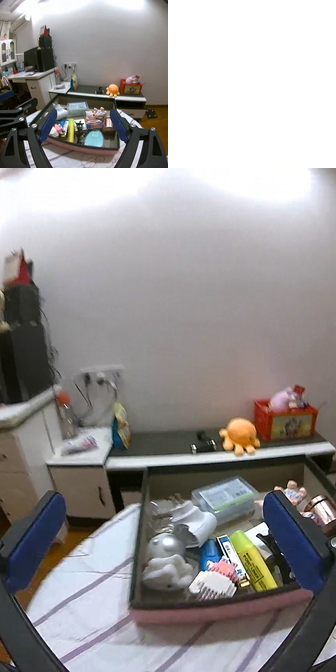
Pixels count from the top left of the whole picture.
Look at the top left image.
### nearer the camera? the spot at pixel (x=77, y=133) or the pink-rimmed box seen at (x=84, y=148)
The pink-rimmed box seen at (x=84, y=148).

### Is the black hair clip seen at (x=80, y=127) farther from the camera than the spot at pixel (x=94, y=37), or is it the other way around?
The spot at pixel (x=94, y=37).

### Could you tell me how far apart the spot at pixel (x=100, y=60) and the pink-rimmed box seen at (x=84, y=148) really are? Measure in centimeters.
118.7 cm.

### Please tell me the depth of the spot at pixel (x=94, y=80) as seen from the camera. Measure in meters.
1.322 m.

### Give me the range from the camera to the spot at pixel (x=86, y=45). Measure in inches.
44.9 in.

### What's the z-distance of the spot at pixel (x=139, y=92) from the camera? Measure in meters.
0.993 m.

